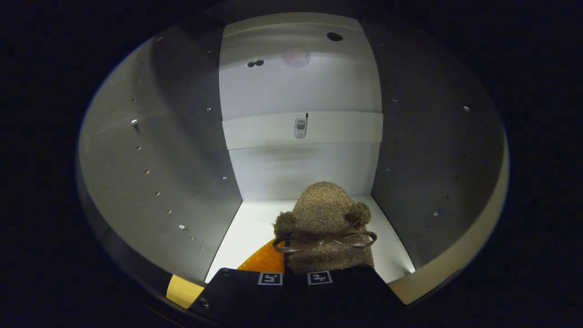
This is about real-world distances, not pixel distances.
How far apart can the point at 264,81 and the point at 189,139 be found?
0.610 feet

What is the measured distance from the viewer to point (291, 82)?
0.240 m

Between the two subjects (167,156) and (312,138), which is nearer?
(167,156)

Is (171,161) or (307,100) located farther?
(307,100)

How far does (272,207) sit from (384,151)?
28.5 centimetres

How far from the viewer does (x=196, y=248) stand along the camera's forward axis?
0.544 feet

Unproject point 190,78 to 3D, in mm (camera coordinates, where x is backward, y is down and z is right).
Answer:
(-154, -176, -176)

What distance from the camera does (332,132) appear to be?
28.1 centimetres

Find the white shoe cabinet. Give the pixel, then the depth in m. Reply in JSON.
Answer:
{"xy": [300, 173], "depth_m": 0.325}

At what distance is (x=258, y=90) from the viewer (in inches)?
9.75

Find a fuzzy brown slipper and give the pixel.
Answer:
[324, 218]

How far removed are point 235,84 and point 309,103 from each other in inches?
6.32

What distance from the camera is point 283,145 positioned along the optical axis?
296 millimetres

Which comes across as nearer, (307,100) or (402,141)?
(402,141)

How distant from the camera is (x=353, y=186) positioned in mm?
338

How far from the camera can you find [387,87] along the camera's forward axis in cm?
20.2

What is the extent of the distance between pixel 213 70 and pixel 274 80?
0.140m

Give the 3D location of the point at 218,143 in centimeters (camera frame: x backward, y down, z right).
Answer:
(-27.0, -6.1, -15.5)

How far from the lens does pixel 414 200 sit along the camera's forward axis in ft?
0.574
